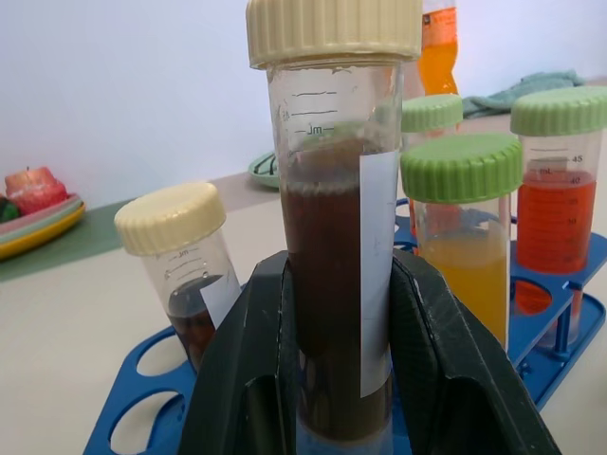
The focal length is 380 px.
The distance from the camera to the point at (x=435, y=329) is 6 centimetres.
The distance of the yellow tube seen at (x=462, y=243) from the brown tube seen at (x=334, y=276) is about 5 centimetres.
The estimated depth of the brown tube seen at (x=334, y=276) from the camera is 8 centimetres.
